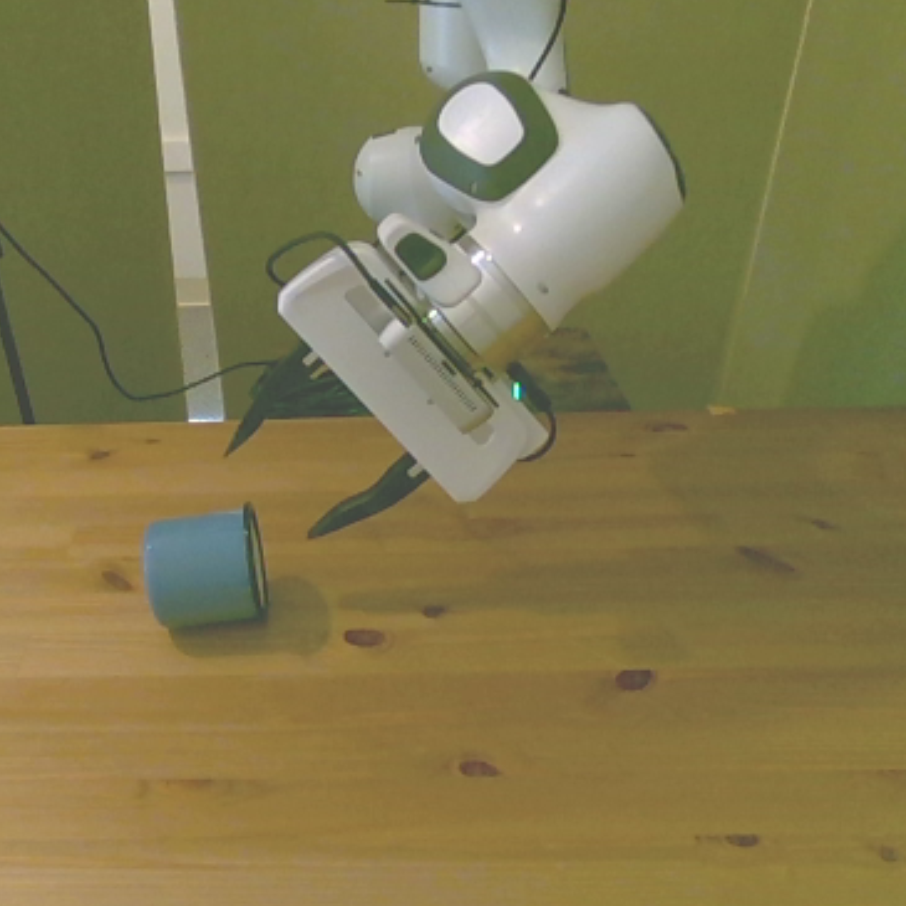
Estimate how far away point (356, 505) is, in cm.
69.9
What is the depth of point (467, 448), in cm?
67.6
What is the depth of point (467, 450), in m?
0.676
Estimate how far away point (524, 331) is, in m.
0.629
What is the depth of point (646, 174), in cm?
59.2
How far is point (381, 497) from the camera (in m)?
0.697
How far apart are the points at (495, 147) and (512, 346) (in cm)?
12.6
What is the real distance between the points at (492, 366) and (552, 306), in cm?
5.3
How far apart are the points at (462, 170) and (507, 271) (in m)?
0.078
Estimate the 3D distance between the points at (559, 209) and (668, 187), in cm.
6.7
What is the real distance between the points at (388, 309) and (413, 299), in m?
0.022
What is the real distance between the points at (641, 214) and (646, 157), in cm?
3.3
